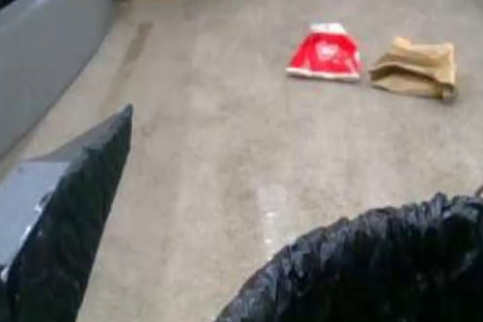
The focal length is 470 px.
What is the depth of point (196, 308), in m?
0.60
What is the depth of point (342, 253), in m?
0.27
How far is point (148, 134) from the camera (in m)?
0.92
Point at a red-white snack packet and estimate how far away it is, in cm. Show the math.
Location: (328, 53)
Edges: (297, 48), (359, 53)
Size in pixels = √((359 - 297)² + (53 - 48)²) = 62 px
Physical size ≈ 14.1 cm
Distance = focal length · physical size / size in pixels = 470 · 14.1 / 62 = 106.9 cm
